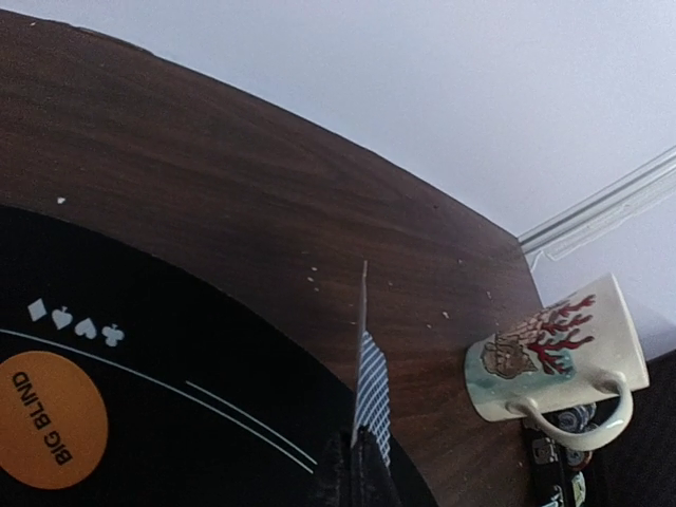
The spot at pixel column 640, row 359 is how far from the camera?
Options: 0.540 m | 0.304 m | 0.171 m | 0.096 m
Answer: 0.171 m
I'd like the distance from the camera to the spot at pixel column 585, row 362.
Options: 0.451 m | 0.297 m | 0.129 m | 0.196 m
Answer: 0.196 m
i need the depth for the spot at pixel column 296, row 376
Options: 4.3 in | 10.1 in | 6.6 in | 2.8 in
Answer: 6.6 in
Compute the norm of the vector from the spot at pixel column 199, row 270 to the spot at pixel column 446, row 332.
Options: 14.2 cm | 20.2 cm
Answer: 20.2 cm
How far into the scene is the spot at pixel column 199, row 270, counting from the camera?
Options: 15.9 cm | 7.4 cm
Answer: 15.9 cm
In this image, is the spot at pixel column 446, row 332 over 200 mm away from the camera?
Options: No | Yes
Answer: Yes
